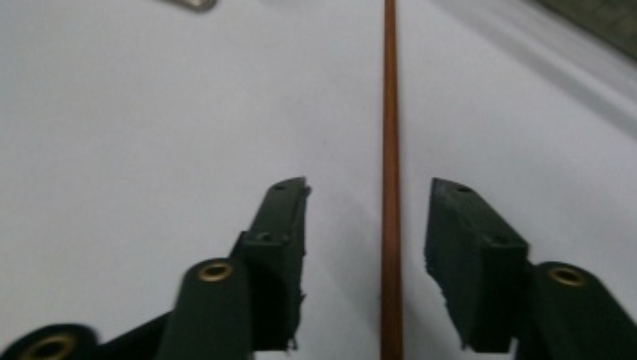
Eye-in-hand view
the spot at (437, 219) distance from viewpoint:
4 in.
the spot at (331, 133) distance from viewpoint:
6 in.
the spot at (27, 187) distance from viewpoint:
7 in.
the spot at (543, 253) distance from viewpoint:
5 in.
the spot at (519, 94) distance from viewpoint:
6 in.
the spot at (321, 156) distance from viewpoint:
6 in.
